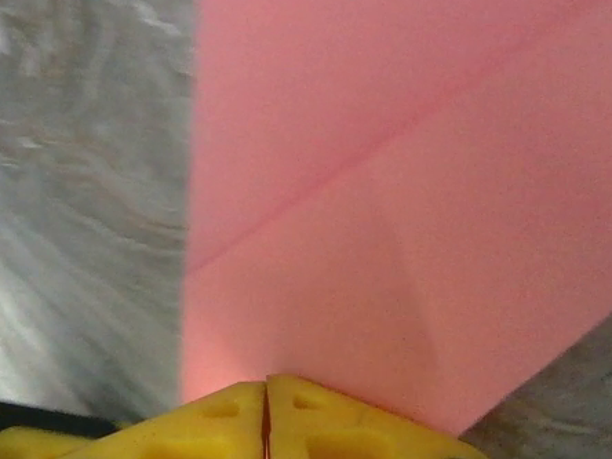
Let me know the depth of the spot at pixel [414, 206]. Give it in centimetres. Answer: 7.8
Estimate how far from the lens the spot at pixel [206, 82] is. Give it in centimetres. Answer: 9.7
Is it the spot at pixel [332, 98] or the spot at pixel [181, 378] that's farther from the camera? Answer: spot at pixel [181, 378]
